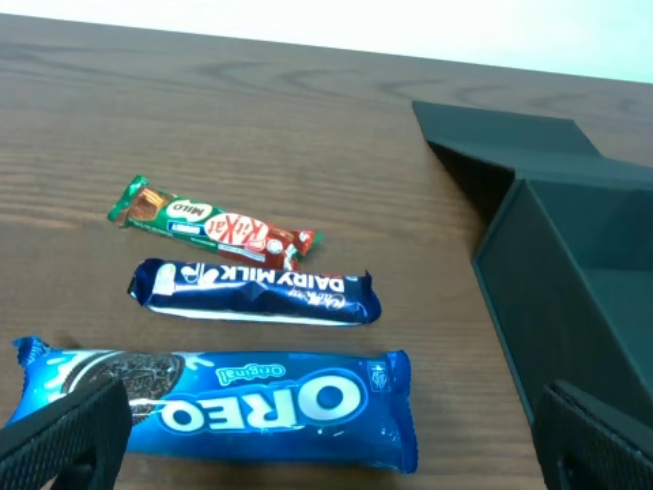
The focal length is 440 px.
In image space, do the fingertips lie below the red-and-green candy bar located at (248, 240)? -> Yes
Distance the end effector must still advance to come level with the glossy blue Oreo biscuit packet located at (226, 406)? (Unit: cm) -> 7 centimeters
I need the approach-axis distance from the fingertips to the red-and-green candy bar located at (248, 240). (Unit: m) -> 0.18 meters
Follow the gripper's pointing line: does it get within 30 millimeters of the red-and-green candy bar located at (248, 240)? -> No
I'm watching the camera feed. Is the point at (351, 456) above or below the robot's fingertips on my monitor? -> Below
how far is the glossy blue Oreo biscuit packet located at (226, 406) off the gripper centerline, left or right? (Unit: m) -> Left 0.04 meters
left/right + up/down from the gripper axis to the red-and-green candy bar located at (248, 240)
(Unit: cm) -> Left 5 centimeters; down 5 centimeters
